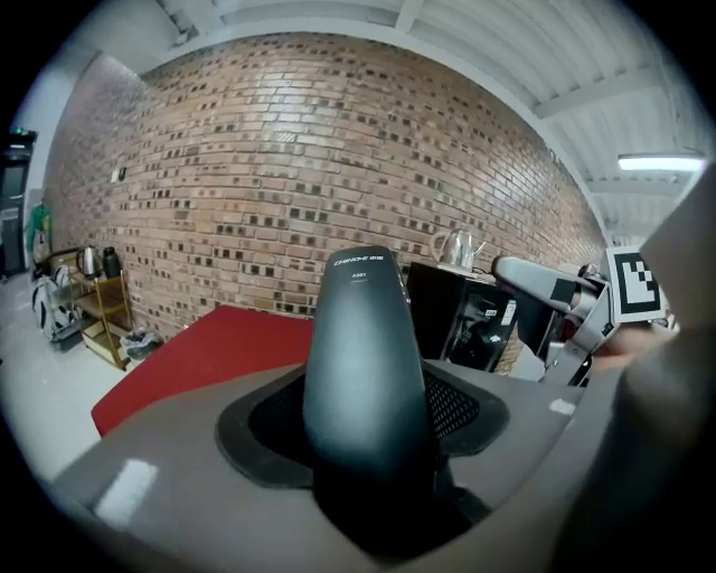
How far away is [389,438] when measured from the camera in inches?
2.56

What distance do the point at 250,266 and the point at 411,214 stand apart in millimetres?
847

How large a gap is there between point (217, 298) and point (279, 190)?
0.66 metres

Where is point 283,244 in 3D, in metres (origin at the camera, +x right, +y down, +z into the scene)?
(-0.355, -0.189, 0.750)

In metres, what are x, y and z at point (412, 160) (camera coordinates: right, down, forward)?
(0.269, -0.620, 0.714)

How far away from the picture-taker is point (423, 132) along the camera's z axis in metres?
0.68

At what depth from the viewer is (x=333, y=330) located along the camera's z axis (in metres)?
0.10

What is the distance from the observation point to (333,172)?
690 millimetres

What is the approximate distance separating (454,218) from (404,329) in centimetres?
96.2

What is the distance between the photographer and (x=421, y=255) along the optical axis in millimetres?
855

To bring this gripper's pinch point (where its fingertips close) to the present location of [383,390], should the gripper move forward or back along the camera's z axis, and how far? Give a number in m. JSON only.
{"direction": "back", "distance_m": 0.031}

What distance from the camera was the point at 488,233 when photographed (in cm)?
87.4

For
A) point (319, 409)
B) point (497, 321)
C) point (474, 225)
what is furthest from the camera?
point (474, 225)

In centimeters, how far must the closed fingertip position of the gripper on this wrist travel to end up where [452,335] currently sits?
51.6

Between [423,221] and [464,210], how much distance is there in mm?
282

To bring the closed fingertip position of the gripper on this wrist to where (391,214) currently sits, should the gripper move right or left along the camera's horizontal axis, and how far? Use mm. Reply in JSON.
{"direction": "right", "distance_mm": 150}

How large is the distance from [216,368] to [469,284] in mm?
729

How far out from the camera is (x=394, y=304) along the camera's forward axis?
4.22 inches

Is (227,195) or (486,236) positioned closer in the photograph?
(227,195)

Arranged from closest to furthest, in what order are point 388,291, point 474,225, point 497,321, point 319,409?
1. point 319,409
2. point 388,291
3. point 497,321
4. point 474,225

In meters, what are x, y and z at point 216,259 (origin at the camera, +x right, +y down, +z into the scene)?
(-0.733, -0.130, 0.717)

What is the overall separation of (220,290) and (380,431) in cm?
102.8

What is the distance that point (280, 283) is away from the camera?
0.80 metres

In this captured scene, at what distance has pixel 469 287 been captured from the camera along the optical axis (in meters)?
0.47

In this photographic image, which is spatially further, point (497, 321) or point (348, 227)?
point (348, 227)

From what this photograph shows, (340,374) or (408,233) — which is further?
(408,233)

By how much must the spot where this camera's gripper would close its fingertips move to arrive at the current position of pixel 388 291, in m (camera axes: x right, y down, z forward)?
(0.012, -0.049, 0.001)
